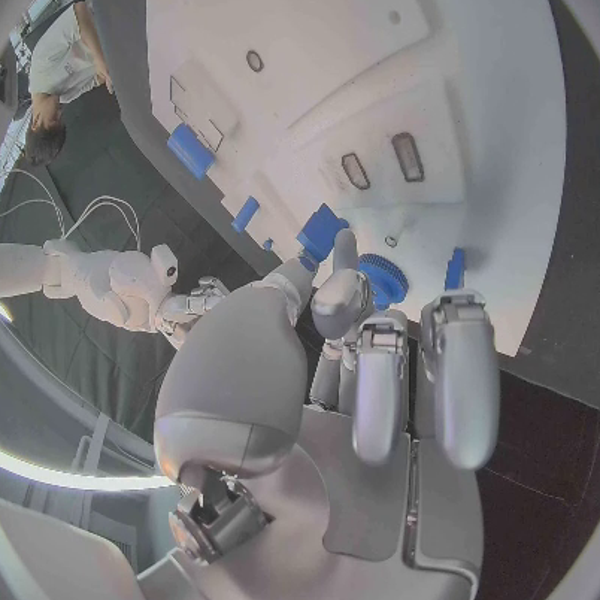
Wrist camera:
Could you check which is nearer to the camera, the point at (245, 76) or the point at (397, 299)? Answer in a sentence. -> That would be the point at (245, 76).
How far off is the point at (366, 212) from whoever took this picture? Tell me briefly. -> 15.1 cm or so.
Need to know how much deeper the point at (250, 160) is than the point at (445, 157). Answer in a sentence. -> My estimate is 11.9 cm.
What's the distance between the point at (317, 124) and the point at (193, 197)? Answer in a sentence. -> That's roughly 51.6 cm.
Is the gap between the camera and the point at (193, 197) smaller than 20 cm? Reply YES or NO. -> NO
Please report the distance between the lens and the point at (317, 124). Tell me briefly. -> Roughly 11.1 cm.
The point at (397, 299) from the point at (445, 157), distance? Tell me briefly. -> About 13.1 cm, straight-line.
